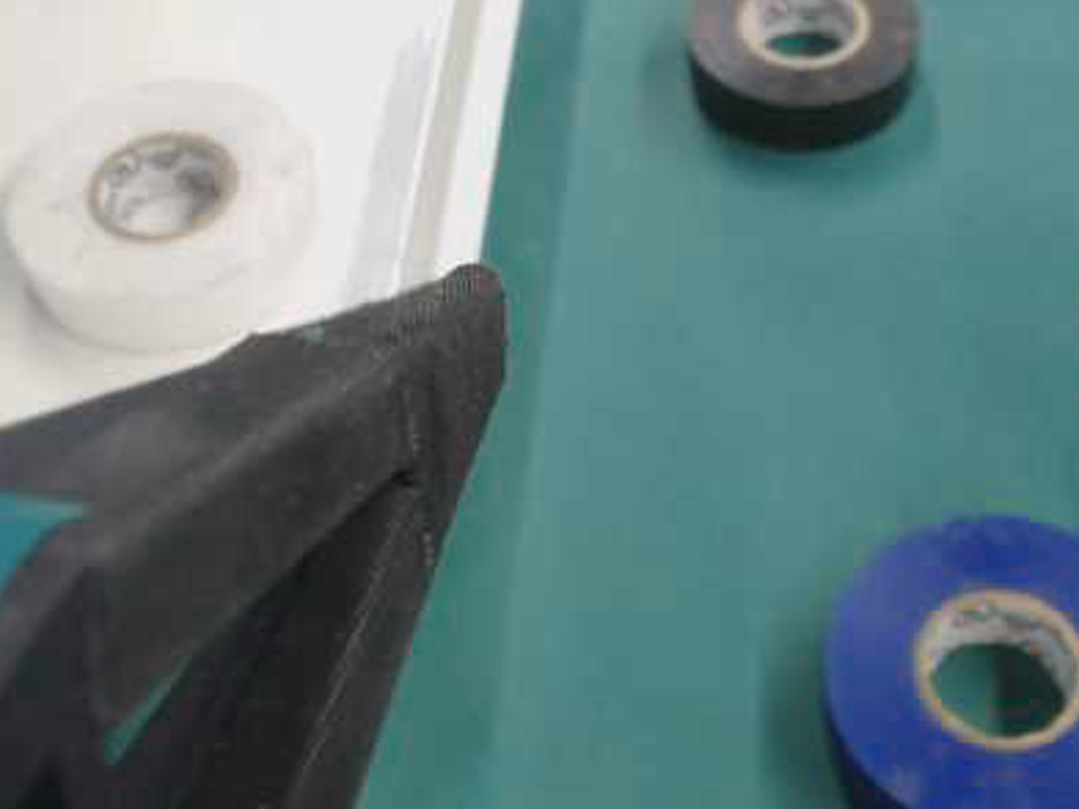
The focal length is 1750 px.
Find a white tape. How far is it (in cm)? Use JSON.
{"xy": [163, 210], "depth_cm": 45.1}
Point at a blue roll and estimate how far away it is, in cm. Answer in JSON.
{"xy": [1014, 581], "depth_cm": 38.3}
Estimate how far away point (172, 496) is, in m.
0.100
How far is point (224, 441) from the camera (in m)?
0.110
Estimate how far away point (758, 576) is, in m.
0.402
